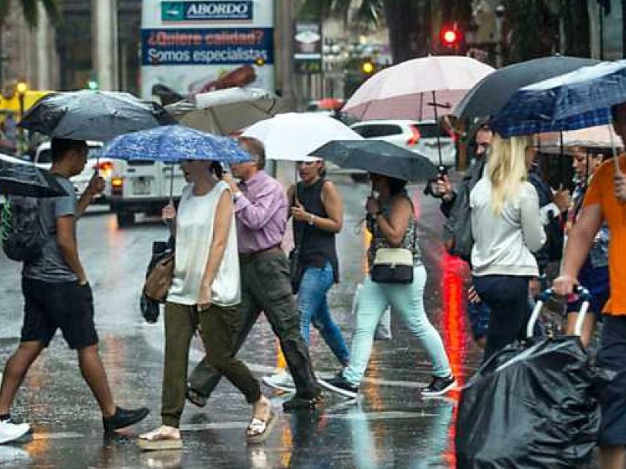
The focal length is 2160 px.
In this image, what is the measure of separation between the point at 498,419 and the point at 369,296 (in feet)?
18.2

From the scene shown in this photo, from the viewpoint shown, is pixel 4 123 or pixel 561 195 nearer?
pixel 561 195

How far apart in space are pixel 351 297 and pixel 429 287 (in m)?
1.69

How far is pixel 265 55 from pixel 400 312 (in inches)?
1133

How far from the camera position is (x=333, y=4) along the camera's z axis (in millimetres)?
70391

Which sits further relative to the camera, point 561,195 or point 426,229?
point 426,229

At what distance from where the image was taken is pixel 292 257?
14.5 meters

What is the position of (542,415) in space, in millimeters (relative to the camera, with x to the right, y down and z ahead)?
(878, 693, 8295)

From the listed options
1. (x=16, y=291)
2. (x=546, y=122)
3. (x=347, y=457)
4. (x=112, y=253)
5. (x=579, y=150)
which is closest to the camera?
(x=546, y=122)

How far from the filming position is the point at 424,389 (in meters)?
13.9

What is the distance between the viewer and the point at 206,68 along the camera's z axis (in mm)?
42105

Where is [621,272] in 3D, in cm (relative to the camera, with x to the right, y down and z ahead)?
(122, 15, 863)

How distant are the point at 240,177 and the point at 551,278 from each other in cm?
991

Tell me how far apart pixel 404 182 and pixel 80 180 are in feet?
81.5

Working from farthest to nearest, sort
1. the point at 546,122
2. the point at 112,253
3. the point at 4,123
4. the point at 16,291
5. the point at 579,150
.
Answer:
the point at 4,123
the point at 112,253
the point at 16,291
the point at 579,150
the point at 546,122

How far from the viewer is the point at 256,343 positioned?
57.0ft

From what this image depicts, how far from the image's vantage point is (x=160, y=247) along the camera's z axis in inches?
478

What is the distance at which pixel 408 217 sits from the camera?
13740 mm

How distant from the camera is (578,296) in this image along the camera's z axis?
30.7ft

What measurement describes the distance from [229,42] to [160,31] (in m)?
1.36

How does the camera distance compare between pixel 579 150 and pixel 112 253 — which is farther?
pixel 112 253

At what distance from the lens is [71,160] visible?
11964 millimetres

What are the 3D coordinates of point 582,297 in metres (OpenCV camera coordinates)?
(1.19, 0.28, 9.59)
